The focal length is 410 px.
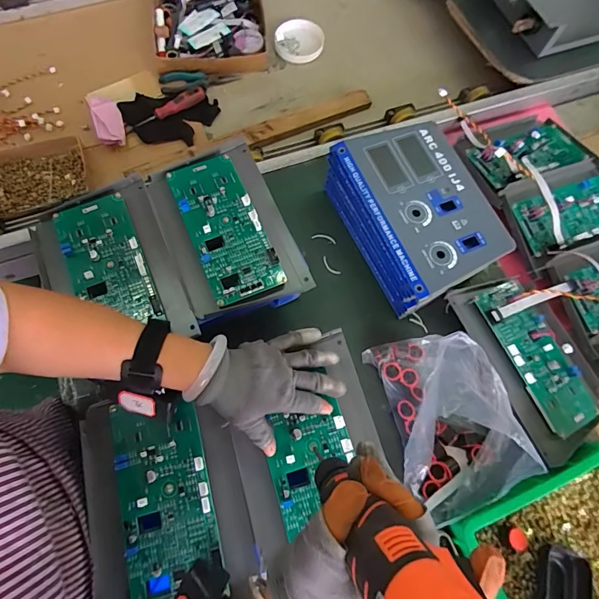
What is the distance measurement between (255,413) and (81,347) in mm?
167

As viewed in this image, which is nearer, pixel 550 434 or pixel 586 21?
pixel 550 434

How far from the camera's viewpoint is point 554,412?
54.0 cm

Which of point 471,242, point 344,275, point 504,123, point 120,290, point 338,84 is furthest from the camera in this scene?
point 338,84

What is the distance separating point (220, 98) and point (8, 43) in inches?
18.50

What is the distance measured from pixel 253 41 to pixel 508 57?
1.616 ft

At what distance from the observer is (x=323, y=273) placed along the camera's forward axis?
0.601 metres

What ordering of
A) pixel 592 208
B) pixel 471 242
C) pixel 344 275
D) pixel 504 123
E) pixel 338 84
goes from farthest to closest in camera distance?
pixel 338 84
pixel 504 123
pixel 592 208
pixel 344 275
pixel 471 242

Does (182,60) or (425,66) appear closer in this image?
(182,60)

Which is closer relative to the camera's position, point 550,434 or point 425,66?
point 550,434

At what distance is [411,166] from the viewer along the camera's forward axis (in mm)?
538

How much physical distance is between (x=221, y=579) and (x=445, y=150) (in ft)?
1.761

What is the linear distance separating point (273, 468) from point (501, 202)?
523 millimetres

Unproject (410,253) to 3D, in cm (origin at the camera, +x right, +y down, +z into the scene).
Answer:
(12.9, -5.6, 50.2)

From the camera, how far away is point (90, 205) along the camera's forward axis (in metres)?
0.491

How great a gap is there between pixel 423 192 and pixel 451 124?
294 mm

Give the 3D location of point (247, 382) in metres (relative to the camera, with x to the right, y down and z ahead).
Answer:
(-0.051, 0.076, 0.378)

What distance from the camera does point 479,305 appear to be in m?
0.577

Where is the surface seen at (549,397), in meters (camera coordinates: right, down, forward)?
(0.305, 0.120, 0.544)

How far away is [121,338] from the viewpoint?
353 mm

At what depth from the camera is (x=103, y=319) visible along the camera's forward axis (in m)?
0.352

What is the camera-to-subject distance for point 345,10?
0.871 meters

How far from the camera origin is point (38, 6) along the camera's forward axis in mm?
760
